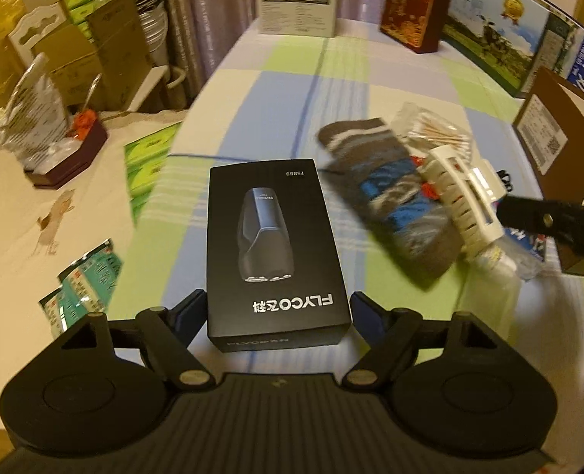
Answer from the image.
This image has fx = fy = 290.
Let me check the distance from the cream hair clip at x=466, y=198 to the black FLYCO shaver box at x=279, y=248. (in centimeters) 14.4 centimeters
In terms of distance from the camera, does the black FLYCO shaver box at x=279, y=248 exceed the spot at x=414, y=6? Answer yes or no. no
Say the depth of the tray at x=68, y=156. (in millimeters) 577 millimeters
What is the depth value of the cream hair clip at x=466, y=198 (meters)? 0.184 meters
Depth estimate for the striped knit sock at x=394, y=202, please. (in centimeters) 19.1 centimeters
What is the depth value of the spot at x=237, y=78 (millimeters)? 336 millimeters
